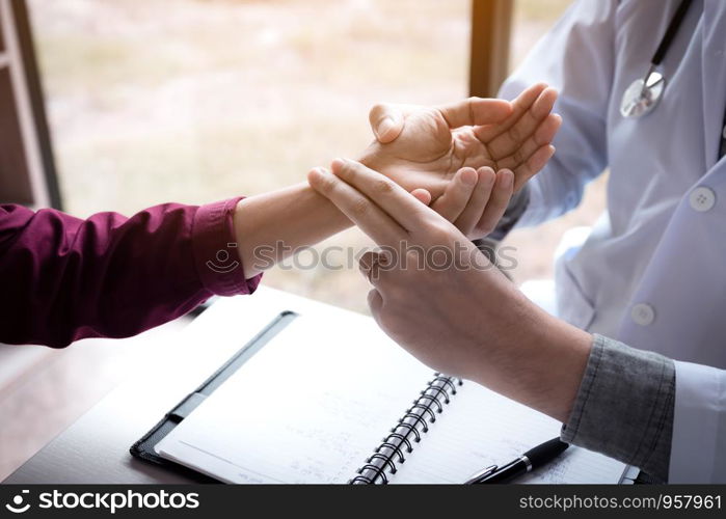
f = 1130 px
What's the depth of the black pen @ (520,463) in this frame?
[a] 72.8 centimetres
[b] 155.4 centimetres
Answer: [a] 72.8 centimetres
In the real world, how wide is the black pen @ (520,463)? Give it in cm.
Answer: 1.1 centimetres
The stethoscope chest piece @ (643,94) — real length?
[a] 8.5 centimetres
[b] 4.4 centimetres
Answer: [b] 4.4 centimetres
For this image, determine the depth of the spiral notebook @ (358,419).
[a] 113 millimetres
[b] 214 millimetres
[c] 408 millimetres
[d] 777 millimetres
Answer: [d] 777 millimetres
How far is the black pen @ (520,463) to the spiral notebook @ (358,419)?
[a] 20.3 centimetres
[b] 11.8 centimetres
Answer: [b] 11.8 centimetres
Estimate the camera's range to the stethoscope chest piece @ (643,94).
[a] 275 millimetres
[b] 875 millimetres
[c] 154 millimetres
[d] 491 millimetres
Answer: [b] 875 millimetres
